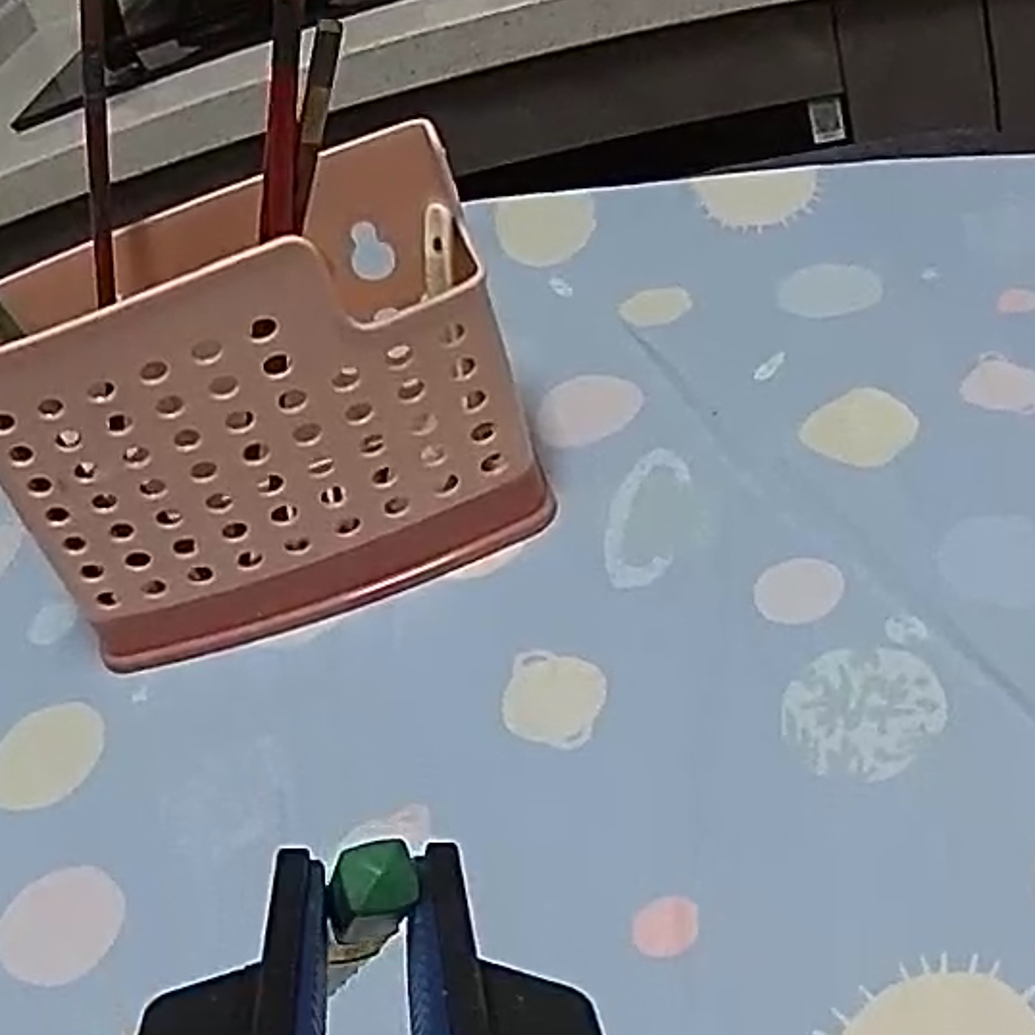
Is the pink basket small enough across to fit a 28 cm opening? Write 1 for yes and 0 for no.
1

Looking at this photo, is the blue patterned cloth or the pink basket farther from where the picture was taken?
the pink basket

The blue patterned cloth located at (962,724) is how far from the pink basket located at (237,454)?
about 24.9 cm

